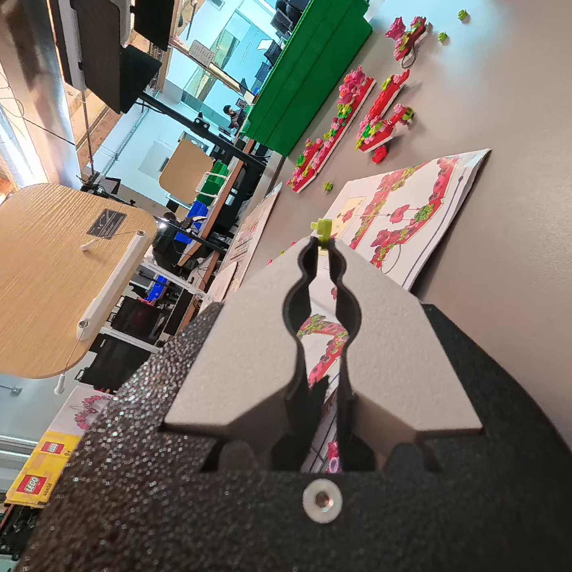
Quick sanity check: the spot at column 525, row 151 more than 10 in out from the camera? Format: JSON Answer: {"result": false}
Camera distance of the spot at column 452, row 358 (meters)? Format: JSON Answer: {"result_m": 0.075}
